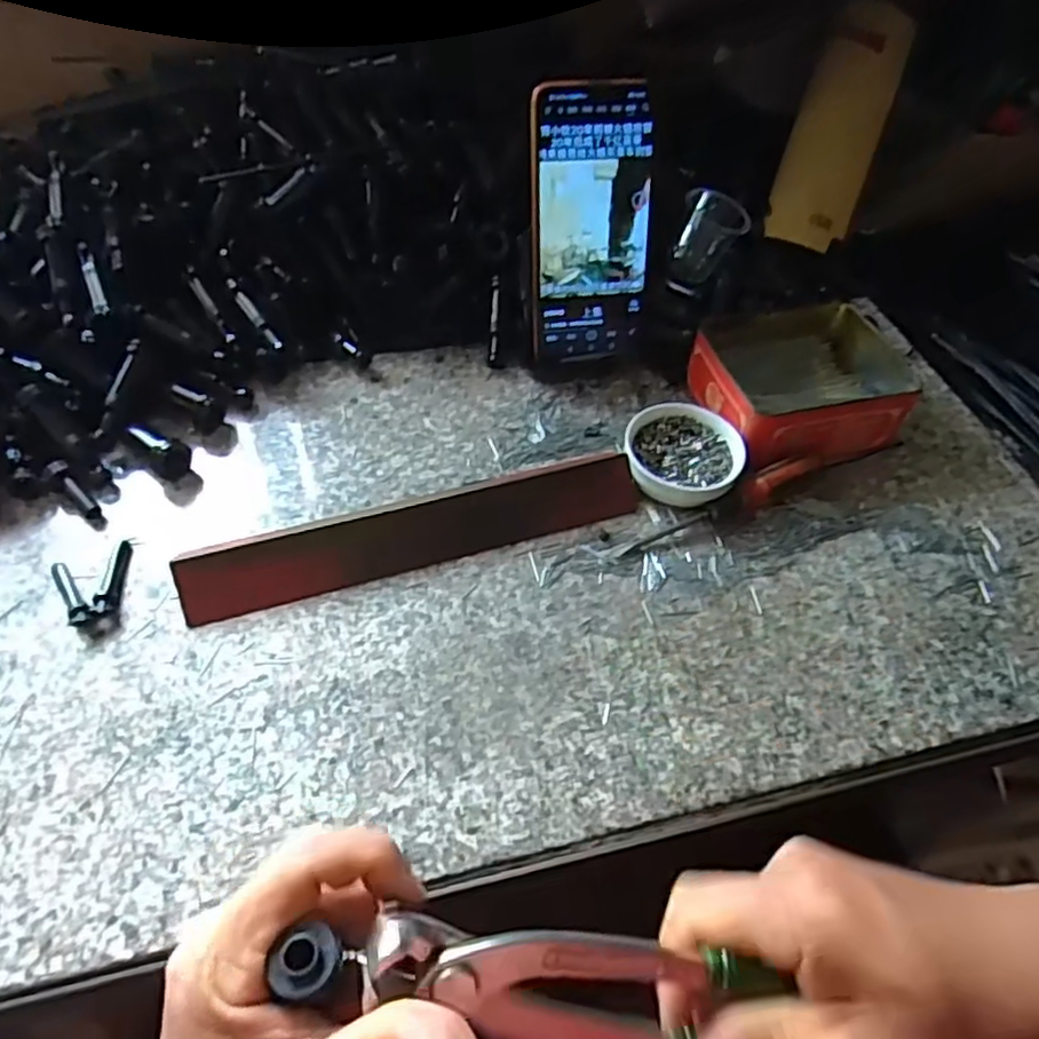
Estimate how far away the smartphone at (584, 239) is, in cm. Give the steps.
Edges: (591, 80), (591, 360)
Physical span across the view ≈ 17.8 cm
Span in the image = 360 − 80 = 280 px
Focal length ≈ 740 px
Distance from the camera = focal length × physical span ÷ span in the image = 740 × 17.8 ÷ 280 = 47.0 cm
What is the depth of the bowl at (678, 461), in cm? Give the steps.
Edges: (624, 452), (746, 452)
Physical span across the view ≈ 7.6 cm
Span in the image = 746 − 624 = 122 px
Distance from the camera = focal length × physical span ÷ span in the image = 740 × 7.6 ÷ 122 = 46.1 cm
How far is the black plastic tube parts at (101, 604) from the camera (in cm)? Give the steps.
Edges: (51, 576), (133, 549)
Physical span across the view ≈ 4.5 cm
Span in the image = √((133 − 51)² + (576 − 549)²) = 86 px
Distance from the camera = focal length × physical span ÷ span in the image = 740 × 4.5 ÷ 86 = 38.7 cm
